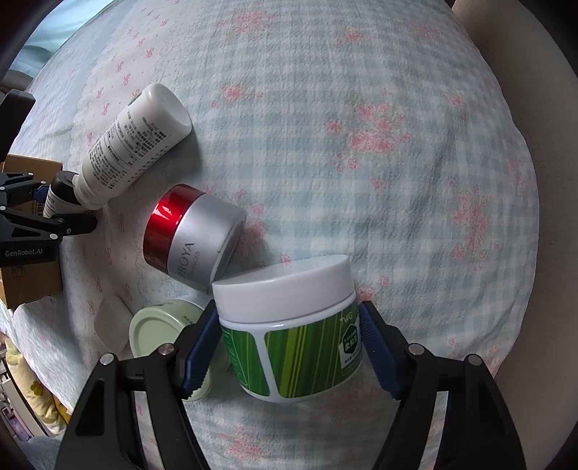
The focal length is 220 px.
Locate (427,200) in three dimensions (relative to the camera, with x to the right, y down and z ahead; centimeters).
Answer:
(8.8, -3.0, 12.0)

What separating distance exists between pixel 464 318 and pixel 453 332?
0.014m

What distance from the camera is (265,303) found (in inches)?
2.96

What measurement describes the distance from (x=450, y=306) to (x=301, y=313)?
0.124 metres

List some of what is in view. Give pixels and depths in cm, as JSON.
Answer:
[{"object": "small translucent cap", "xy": [112, 322], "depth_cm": 14.0}, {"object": "floral bedspread", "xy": [361, 127], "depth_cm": 12.1}, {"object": "green-striped jar", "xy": [293, 333], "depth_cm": 7.4}]

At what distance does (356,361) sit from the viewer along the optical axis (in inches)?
3.40

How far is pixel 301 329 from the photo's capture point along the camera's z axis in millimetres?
74

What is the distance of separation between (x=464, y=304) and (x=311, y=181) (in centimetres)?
14.4

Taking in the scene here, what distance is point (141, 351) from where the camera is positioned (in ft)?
0.383

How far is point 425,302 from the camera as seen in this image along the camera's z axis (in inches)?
4.96

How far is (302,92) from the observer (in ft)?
0.400

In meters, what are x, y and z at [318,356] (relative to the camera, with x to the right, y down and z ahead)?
(0.011, 0.041, 0.075)

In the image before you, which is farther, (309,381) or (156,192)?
(156,192)

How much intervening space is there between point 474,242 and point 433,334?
74mm

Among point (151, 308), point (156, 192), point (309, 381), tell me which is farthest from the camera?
point (156, 192)

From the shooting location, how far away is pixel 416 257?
12.4cm

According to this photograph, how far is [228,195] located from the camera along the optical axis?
0.442 feet

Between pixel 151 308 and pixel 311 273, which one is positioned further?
pixel 151 308
